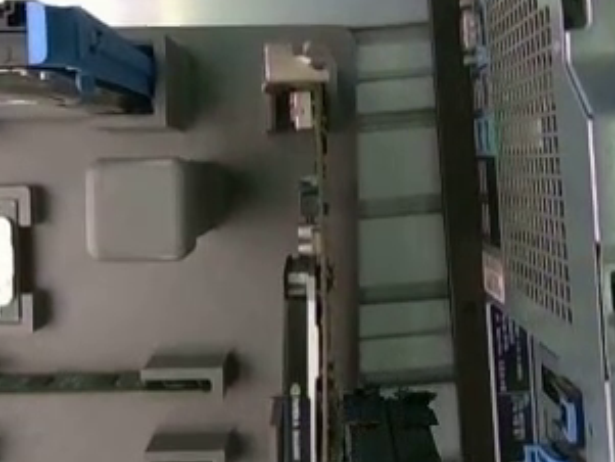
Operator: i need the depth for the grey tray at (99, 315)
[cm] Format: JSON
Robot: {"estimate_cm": 37.2}
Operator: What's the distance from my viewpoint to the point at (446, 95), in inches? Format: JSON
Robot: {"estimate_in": 13.7}
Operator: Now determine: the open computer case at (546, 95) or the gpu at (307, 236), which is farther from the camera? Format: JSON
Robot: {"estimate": "gpu"}
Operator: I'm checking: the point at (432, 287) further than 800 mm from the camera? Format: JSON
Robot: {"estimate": false}
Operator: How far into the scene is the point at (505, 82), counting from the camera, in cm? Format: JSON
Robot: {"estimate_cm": 28.5}
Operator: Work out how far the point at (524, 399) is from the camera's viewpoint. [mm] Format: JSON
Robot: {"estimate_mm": 360}
